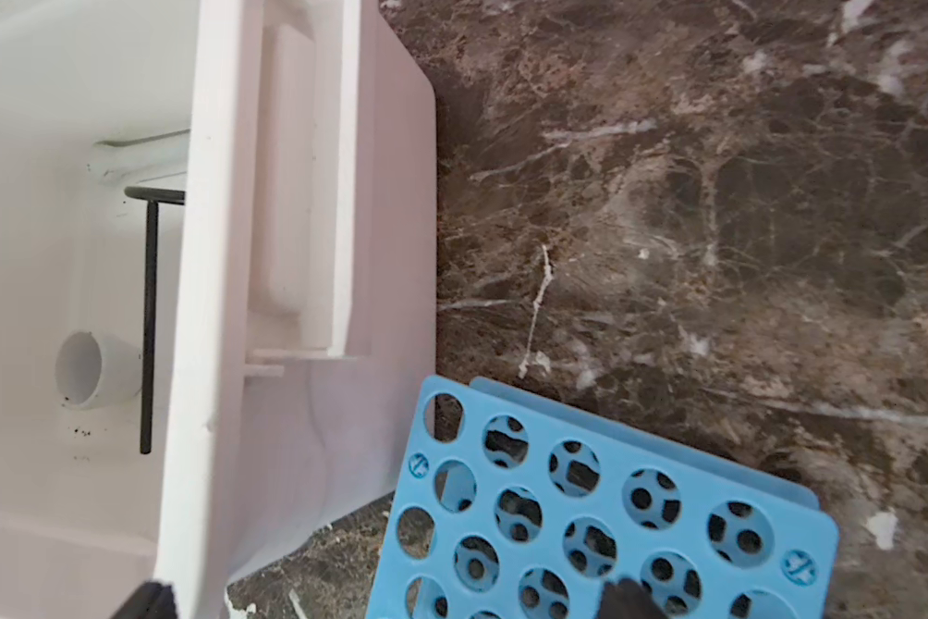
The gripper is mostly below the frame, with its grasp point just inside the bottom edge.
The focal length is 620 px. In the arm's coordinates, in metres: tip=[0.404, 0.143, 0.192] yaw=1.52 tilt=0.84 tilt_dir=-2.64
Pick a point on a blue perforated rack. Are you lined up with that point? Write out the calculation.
Blue perforated rack: pixel (543, 500)
Going straight down, the gripper lands at: (568, 507)
Error right in the image ~ -0.008 m
Error up in the image ~ 0.002 m
Image right, in the arm's axes = (cos(yaw), sin(yaw)) = (cos(1.52), sin(1.52)) = (0.051, 0.999)
Image up, in the arm's axes = (-sin(yaw), cos(yaw)) = (-0.999, 0.051)
Move = error right * image right + error up * image up = -0.008 * (0.051, 0.999) + 0.002 * (-0.999, 0.051) = (-0.002, -0.008) m
Target = tip + move = (0.404, 0.143) + (-0.002, -0.008) = (0.402, 0.135) m
Length of the move = sqrt((-0.002)**2 + (-0.008)**2) = 0.008 m
Lined up (within 0.02 m)? 0.008 < 0.02, so yes
